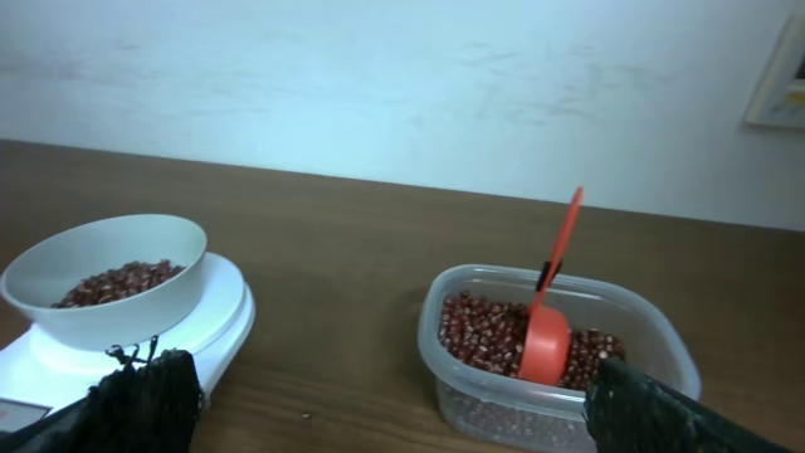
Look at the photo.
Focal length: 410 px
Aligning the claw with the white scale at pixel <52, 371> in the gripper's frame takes 23.0 cm to the left and 12.8 cm down.
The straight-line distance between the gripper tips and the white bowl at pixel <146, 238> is 32.2 cm.
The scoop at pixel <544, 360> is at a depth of 25.7 cm.
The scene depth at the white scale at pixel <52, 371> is 26.7 cm.
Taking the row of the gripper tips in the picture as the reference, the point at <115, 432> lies below it.
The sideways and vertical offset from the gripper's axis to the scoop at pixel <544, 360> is 9.1 cm to the right and 11.3 cm down.
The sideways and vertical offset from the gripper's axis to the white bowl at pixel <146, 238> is 21.2 cm to the left and 7.9 cm down.
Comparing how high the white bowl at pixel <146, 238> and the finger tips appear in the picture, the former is higher.
